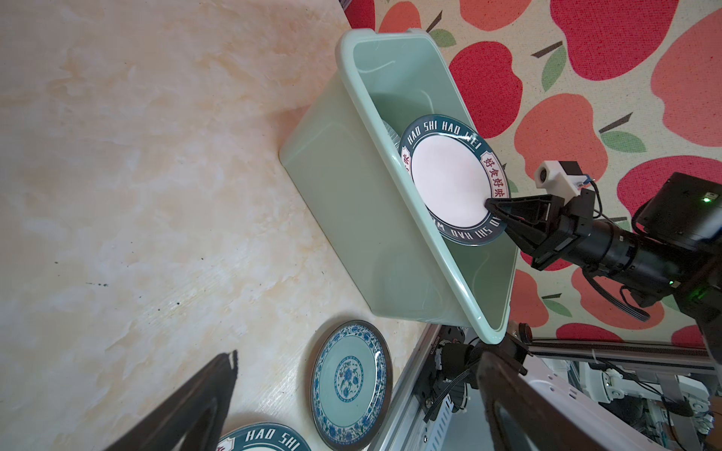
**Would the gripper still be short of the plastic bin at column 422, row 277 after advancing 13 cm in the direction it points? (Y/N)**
Y

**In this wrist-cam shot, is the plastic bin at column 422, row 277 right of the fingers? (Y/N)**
Y

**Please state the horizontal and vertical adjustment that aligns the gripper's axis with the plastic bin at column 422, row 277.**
8.0 cm to the right / 10.8 cm down

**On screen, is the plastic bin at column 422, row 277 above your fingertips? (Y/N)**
Y

